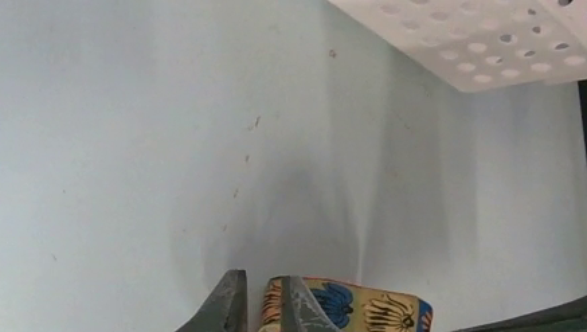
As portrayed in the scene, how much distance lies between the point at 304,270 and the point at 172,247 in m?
0.065

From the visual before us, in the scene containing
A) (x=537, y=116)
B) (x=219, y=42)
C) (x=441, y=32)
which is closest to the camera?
(x=219, y=42)

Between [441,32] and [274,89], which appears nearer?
[274,89]

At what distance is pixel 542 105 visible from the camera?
399 millimetres

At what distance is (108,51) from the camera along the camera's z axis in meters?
0.200

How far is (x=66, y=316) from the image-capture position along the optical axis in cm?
18.0

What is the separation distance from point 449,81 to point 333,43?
0.082 m

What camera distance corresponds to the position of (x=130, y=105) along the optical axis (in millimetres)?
204

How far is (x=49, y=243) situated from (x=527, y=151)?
1.004 ft

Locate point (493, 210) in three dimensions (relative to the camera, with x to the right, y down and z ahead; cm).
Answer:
(12.0, 2.7, 35.0)

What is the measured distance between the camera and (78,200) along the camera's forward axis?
18.7 centimetres

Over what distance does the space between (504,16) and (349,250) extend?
4.71 inches

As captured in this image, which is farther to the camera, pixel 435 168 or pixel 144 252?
pixel 435 168

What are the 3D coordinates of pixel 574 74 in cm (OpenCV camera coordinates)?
(13.3, -4.3, 28.3)

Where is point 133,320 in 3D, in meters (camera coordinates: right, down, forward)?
(-0.056, 0.054, 0.195)

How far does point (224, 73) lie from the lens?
0.232 meters

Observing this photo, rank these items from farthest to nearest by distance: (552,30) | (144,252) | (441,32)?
(441,32) > (552,30) > (144,252)

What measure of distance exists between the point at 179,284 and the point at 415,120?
16.0cm

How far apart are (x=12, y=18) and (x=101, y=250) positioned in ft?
0.259

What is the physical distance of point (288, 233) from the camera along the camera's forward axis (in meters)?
0.244

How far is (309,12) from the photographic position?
26.5 centimetres

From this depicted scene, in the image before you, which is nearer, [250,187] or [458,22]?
[250,187]

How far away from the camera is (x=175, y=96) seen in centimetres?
21.6
